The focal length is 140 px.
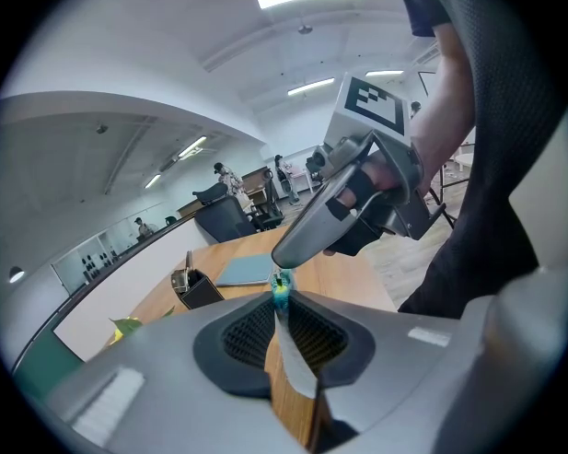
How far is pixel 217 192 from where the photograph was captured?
1.150 m

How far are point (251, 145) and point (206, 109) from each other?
8.923 feet

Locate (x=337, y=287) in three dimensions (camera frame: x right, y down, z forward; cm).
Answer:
(12.6, 14.5, 30.4)

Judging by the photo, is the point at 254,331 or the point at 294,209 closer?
the point at 254,331

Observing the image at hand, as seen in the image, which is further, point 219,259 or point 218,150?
point 218,150

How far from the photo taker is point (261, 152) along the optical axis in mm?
4019

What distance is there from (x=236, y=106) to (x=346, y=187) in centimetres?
356.8

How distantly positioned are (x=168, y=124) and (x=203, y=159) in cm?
200.1

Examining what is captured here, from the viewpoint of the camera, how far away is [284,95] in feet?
9.433

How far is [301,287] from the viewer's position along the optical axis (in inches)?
13.43

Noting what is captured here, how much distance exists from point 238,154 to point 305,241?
4904mm

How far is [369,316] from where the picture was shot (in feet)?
0.199

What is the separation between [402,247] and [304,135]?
12.615ft

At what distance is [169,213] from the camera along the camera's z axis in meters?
4.499

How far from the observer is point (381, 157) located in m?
0.089

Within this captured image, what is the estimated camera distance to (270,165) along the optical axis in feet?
13.591

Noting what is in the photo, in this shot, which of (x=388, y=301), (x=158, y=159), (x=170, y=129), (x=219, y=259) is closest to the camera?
(x=388, y=301)

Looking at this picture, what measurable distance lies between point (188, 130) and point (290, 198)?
3443 mm

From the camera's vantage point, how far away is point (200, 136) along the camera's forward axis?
3.163 metres

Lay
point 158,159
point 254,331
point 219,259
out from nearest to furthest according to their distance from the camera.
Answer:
point 254,331
point 219,259
point 158,159

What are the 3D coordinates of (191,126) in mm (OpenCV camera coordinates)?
(-2360, -2535, 2631)

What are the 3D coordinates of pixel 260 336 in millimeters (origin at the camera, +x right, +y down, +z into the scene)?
(-16, 74, 79)

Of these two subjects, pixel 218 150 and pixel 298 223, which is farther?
pixel 218 150
